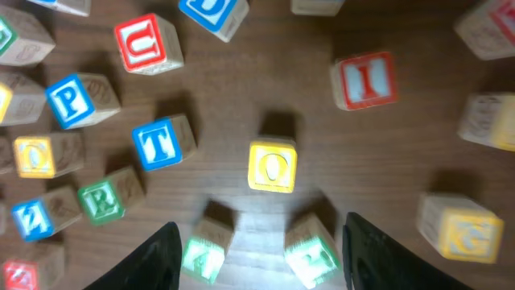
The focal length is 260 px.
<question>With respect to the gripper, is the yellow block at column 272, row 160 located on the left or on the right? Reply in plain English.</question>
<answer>The side of the gripper that the yellow block at column 272, row 160 is on is the right.</answer>
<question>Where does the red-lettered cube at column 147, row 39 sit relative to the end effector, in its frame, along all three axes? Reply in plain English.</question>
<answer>The end effector reaches the red-lettered cube at column 147, row 39 with its fingertips after moving 6.9 centimeters to the left, 6.3 centimeters up and 10.7 centimeters forward.</answer>
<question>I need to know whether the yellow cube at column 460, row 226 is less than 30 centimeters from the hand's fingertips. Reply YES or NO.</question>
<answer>YES</answer>
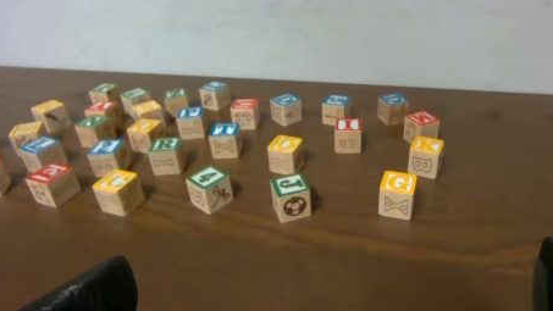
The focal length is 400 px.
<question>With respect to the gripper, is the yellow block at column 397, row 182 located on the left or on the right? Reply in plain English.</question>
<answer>The side of the gripper that the yellow block at column 397, row 182 is on is the right.</answer>
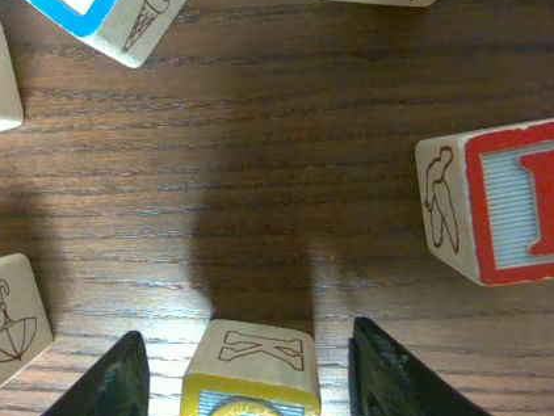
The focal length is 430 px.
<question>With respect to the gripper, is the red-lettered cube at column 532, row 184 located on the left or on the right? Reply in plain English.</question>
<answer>The side of the gripper that the red-lettered cube at column 532, row 184 is on is the right.</answer>
